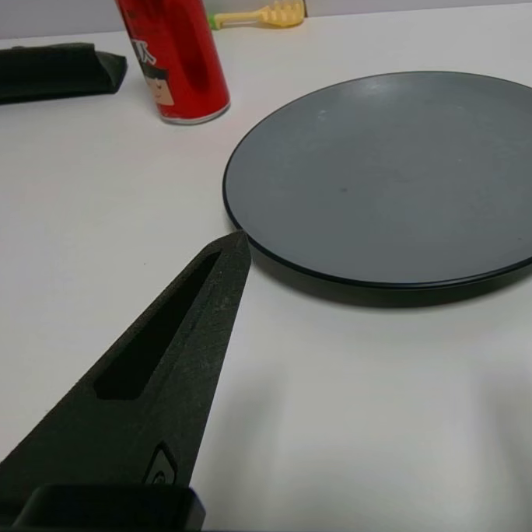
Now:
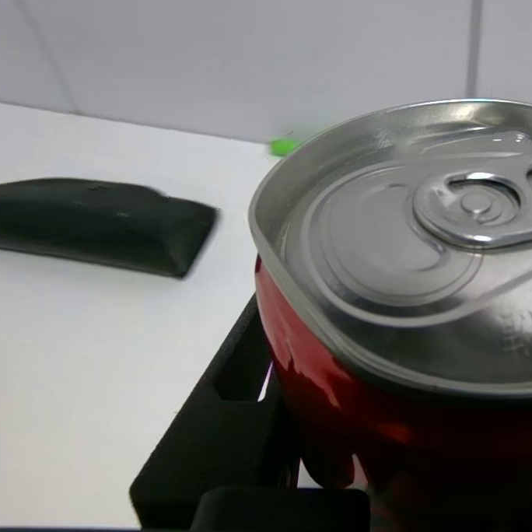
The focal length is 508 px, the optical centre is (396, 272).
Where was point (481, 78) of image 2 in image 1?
out of view
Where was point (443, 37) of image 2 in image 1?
out of view
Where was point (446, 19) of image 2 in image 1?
out of view
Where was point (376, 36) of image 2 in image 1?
out of view
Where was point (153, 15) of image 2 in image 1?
out of view
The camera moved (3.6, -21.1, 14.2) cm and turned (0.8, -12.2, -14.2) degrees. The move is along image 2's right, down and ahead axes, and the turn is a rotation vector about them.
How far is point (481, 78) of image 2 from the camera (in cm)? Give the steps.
Same point in image 1: out of view, so can't triangulate
Estimated depth: about 36.2 cm
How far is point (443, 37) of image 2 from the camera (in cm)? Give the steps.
Same point in image 1: out of view, so can't triangulate
Estimated depth: about 34.8 cm
